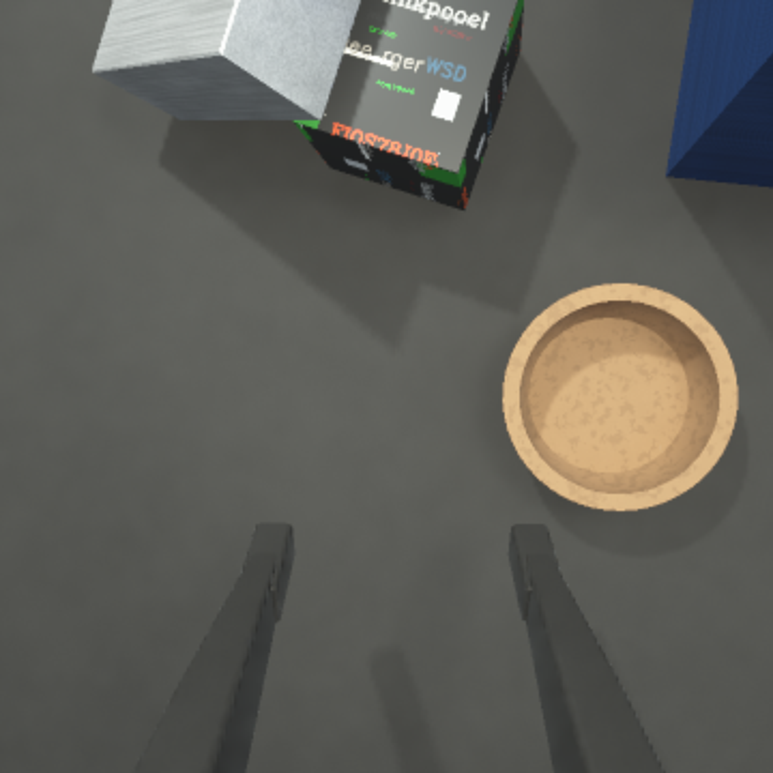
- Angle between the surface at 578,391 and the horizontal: 0 deg
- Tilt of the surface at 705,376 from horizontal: 79 deg
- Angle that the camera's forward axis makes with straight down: 10 deg
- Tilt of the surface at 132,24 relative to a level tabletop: 35 deg
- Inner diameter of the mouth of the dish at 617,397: 5 centimeters
